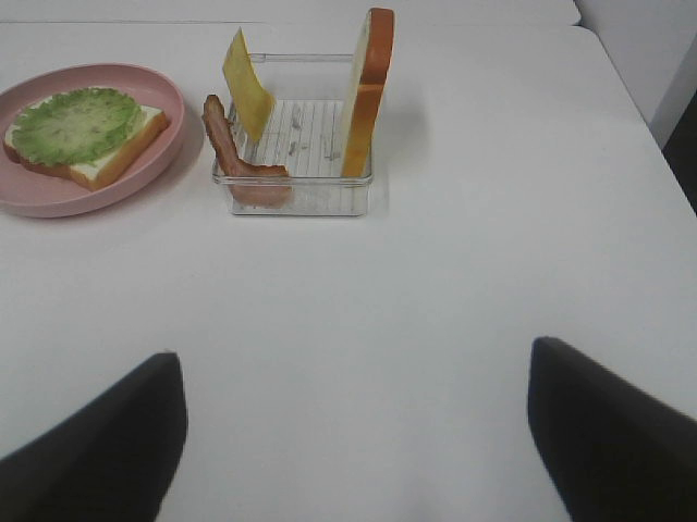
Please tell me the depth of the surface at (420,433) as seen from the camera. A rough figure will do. ~352 mm
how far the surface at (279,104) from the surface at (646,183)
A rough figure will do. ~367 mm
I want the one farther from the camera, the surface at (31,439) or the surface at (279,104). the surface at (279,104)
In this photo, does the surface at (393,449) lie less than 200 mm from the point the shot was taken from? no
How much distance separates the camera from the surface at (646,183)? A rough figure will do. ~501 mm
